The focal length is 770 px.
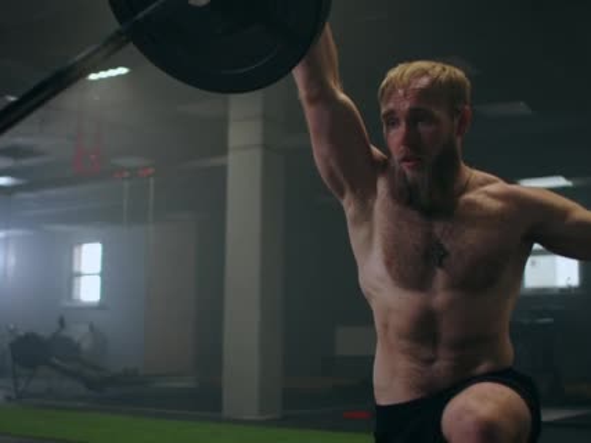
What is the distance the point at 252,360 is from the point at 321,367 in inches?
247

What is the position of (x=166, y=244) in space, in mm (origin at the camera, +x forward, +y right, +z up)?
(13049, -2207, -392)

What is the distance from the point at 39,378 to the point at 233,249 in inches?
264

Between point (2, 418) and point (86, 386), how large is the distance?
290cm

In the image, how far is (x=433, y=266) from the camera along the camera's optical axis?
1.47 meters

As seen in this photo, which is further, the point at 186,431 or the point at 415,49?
the point at 415,49

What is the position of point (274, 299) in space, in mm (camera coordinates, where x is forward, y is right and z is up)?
(6351, -173, -648)

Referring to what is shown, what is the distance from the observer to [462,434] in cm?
124

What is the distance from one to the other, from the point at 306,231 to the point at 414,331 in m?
11.7

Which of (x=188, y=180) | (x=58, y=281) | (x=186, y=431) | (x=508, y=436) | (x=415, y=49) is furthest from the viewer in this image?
(x=58, y=281)

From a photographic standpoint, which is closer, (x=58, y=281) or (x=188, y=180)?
(x=188, y=180)

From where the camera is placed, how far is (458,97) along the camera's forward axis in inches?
58.4

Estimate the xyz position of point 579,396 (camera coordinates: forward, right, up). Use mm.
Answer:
(8329, 3014, -1863)

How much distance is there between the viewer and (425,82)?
1.45 metres

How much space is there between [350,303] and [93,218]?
16.4 ft

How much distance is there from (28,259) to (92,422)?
10.1 m

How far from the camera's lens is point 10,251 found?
607 inches

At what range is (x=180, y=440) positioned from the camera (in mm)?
4893

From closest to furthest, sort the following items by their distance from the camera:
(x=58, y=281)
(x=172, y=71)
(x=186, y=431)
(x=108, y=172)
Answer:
1. (x=172, y=71)
2. (x=186, y=431)
3. (x=108, y=172)
4. (x=58, y=281)

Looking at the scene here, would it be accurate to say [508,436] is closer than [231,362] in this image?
Yes

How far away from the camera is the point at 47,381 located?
35.9ft

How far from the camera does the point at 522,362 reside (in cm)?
1126

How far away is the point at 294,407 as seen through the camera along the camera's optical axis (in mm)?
7408
